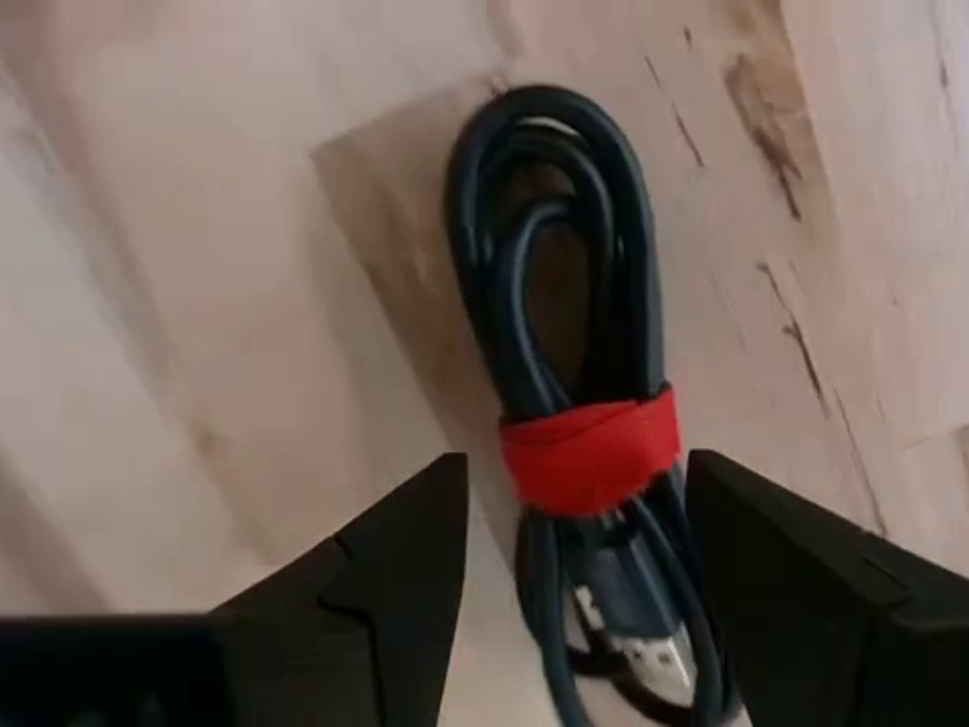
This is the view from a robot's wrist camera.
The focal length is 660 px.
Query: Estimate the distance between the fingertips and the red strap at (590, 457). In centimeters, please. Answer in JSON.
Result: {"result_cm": 0.3}
